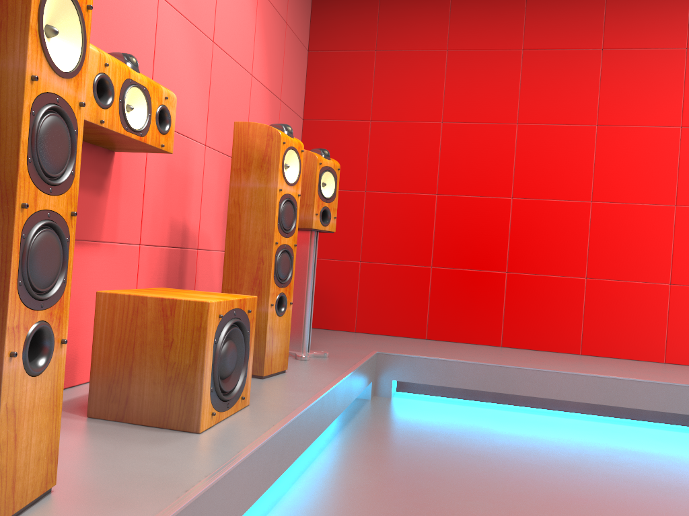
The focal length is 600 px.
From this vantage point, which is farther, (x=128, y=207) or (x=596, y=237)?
(x=596, y=237)

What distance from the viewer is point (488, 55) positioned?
4.05 meters

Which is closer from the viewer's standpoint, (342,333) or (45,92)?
(45,92)

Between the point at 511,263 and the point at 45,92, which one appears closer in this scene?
the point at 45,92

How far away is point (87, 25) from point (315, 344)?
2.52 meters

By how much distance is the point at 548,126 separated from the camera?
13.0 ft

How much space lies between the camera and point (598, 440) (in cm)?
278

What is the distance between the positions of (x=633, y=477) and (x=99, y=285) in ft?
6.97

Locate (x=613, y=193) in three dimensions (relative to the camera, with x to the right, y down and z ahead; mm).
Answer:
(1735, -419, 3852)

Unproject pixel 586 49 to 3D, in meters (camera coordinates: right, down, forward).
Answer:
(1.59, -1.37, 3.91)

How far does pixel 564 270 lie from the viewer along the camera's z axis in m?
3.91

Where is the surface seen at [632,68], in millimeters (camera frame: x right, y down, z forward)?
(1853, -1220, 3844)

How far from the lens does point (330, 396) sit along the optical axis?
2.30 meters

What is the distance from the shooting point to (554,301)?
3916 millimetres

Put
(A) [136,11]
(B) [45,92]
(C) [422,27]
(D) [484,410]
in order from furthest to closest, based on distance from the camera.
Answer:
(C) [422,27]
(D) [484,410]
(A) [136,11]
(B) [45,92]

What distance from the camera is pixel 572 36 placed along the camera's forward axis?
3.93 metres

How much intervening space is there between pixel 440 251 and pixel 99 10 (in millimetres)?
2667

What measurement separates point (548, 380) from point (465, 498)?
1393 mm

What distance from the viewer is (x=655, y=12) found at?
382 cm

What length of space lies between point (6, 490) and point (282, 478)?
3.66 ft

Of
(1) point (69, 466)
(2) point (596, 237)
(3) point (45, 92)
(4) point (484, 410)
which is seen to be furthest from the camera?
(2) point (596, 237)

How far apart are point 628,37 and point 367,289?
238 centimetres

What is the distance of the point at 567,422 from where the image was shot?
307 centimetres
